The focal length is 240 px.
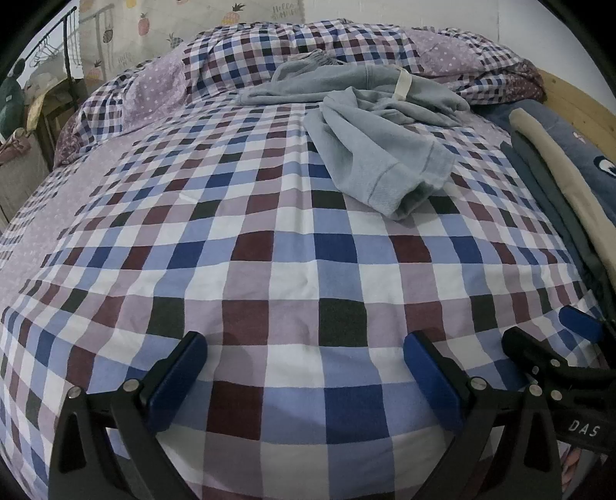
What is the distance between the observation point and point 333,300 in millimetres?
119

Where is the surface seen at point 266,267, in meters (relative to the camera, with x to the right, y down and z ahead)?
(-0.021, 0.001, 0.133)

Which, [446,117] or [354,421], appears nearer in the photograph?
[354,421]

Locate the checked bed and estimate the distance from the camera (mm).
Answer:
[269, 269], 132 mm

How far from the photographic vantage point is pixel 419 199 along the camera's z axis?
0.497 feet

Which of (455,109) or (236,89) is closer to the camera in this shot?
(455,109)

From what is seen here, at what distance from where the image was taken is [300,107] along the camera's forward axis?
0.359 meters

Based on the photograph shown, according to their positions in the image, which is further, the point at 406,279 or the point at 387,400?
the point at 406,279

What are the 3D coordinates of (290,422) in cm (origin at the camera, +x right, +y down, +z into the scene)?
(-0.5, 5.9, 7.6)

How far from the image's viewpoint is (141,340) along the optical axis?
10.5 centimetres

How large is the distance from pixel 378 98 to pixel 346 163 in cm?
25.5

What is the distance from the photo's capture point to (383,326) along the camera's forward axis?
11.0 centimetres

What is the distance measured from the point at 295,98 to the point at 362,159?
1.112ft

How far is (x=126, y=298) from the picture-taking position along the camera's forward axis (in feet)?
0.405

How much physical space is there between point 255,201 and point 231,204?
2.0 centimetres

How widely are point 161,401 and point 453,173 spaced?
30.0 cm

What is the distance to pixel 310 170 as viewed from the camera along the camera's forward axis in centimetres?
20.1

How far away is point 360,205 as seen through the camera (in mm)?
168

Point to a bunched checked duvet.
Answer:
[308, 42]

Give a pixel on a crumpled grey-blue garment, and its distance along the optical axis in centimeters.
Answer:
(369, 127), 18.5 centimeters
